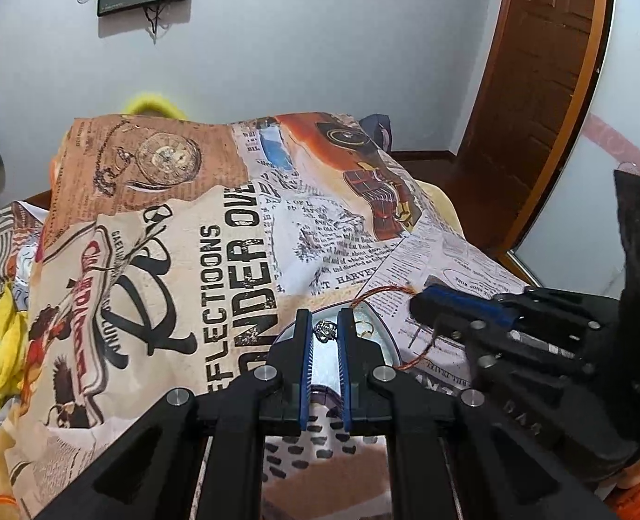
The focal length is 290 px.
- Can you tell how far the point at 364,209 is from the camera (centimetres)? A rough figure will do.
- 40 centimetres.
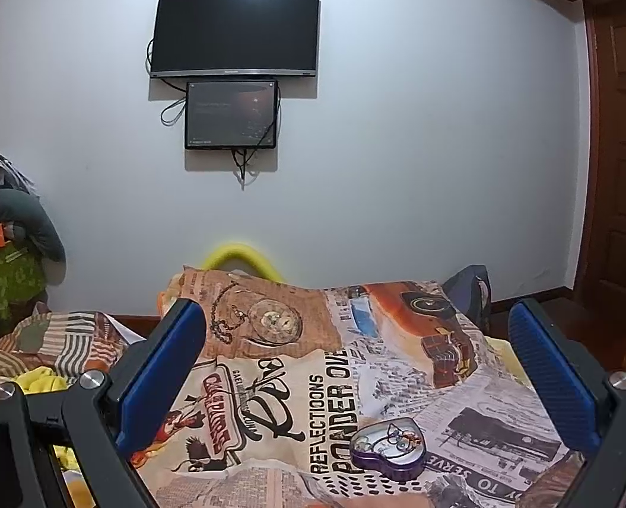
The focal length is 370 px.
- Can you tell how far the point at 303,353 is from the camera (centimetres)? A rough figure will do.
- 74 centimetres.
